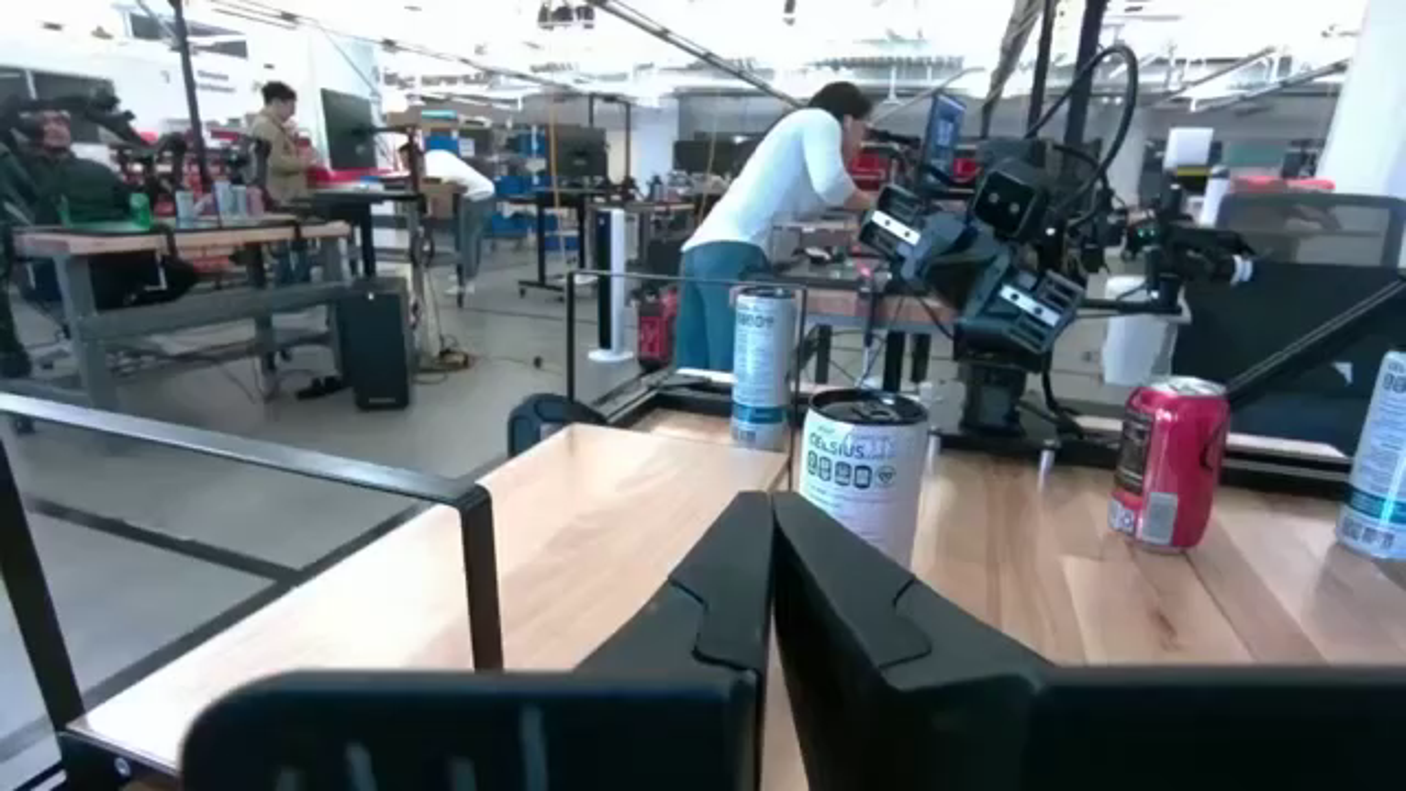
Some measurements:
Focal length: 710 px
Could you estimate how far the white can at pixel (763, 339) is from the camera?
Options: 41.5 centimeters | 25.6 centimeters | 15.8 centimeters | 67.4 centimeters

67.4 centimeters

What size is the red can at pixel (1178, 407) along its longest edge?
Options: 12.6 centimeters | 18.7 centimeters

12.6 centimeters

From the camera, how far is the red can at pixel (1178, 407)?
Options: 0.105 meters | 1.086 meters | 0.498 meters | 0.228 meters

0.498 meters

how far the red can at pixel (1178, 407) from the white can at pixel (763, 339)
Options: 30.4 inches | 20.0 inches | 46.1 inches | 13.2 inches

13.2 inches

